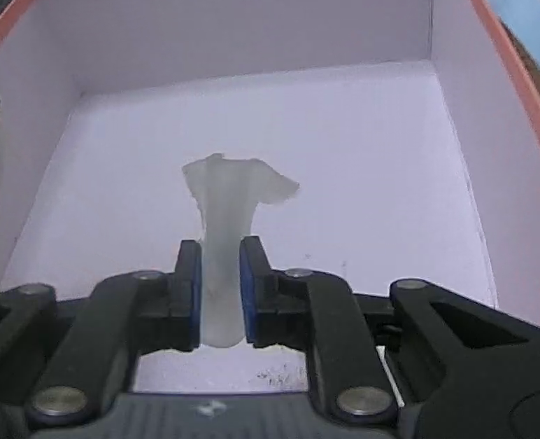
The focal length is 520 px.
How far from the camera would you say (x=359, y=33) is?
1.219ft

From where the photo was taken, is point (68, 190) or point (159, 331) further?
point (68, 190)

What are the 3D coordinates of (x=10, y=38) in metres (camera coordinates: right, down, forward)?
(-0.185, -0.125, 0.320)

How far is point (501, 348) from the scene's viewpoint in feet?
0.240

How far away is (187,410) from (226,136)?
31.8 cm

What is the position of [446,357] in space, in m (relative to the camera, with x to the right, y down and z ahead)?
(0.027, 0.021, 0.074)

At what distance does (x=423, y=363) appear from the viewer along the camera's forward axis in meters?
0.080

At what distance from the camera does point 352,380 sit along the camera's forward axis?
71 millimetres

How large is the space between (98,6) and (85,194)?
144 mm

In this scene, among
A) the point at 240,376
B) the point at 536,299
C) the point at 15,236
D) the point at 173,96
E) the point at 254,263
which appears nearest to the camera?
the point at 254,263

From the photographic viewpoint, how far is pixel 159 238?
0.325 metres

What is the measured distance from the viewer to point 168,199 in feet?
1.128

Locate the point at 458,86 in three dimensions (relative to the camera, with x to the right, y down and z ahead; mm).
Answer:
(124, -82, 314)

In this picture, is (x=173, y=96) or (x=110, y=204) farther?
(x=173, y=96)

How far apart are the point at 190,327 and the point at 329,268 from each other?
19.6cm

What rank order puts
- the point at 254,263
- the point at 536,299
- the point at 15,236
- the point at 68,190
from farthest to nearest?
the point at 68,190 → the point at 15,236 → the point at 536,299 → the point at 254,263

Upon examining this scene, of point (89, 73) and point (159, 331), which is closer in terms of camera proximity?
point (159, 331)

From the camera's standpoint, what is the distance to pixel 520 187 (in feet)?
0.717

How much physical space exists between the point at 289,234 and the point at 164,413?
251 mm

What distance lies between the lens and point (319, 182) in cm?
33.4

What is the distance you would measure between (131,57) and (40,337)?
35.0 cm

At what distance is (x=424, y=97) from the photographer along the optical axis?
364 mm
